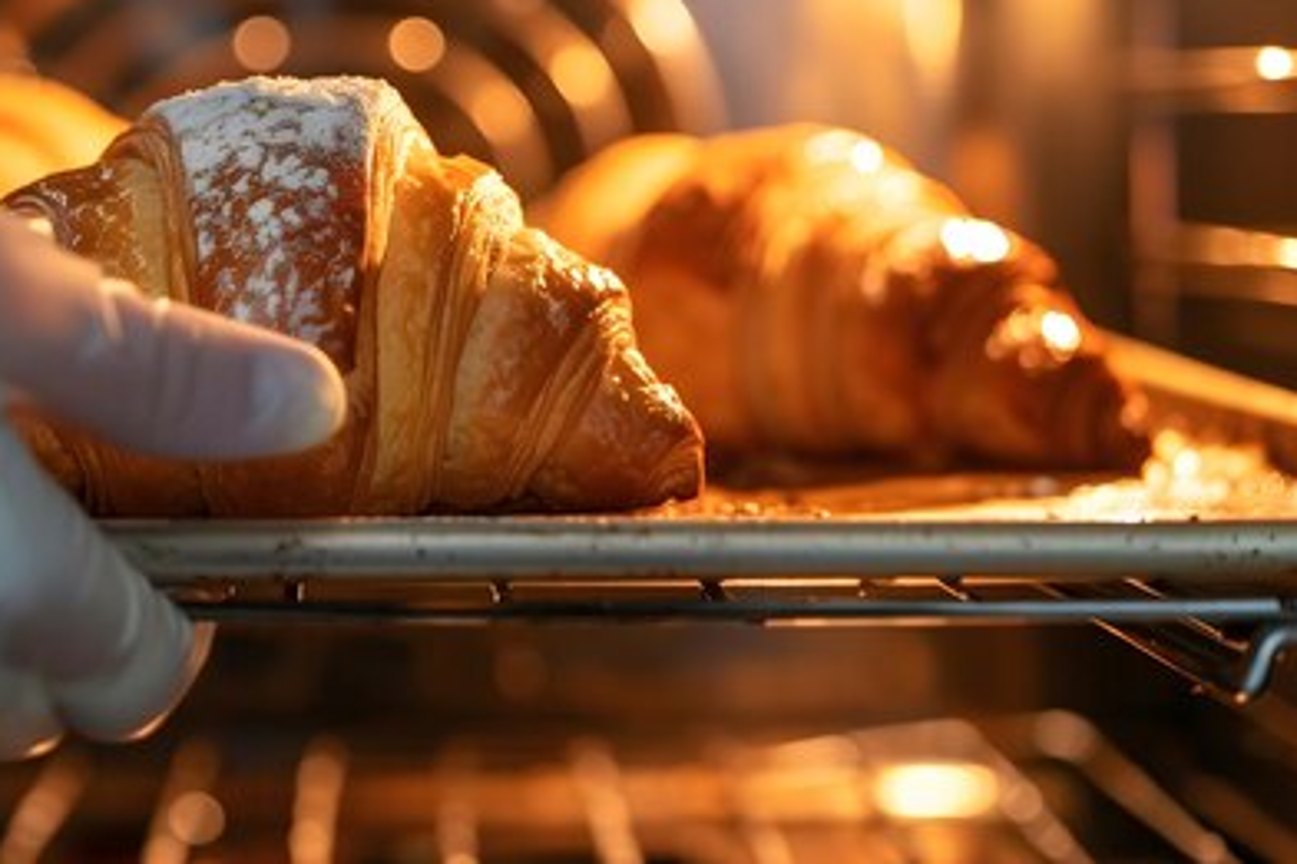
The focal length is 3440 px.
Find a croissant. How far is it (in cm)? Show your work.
Location: (382, 306)
Opposite edges: (44, 180), (699, 471)
Apparent size = √((699 - 44)² + (471 - 180)²) = 717 px
Physical size ≈ 12.9 cm
Distance from the camera = focal length × physical size / apparent size = 3440 × 12.9 / 717 = 61.9 cm
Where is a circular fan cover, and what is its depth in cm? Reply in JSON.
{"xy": [368, 8], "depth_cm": 88.7}
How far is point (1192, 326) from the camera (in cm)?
84.8
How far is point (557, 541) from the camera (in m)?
0.572
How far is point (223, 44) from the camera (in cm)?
88.3
